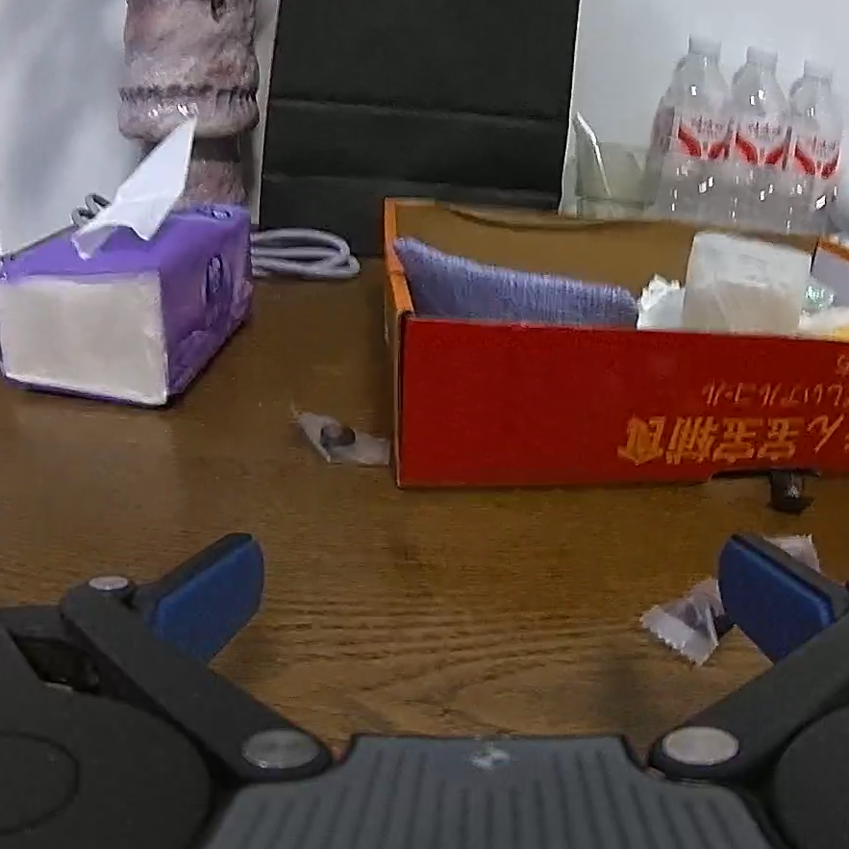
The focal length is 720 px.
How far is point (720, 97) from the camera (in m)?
0.648
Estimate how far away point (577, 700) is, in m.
0.184
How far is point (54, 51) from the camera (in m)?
0.621
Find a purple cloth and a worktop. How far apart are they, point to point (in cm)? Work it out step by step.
Purple cloth: at (511, 293), depth: about 26.1 cm
Worktop: at (16, 488), depth: about 23.7 cm
Gap across the image: about 21.0 cm
Depth gap = 26.1 - 23.7 = 2.4 cm
Distance = sqrt(gap across the image^2 + depth gap^2) = sqrt(21.0^2 + 2.4^2) = 21.1 cm
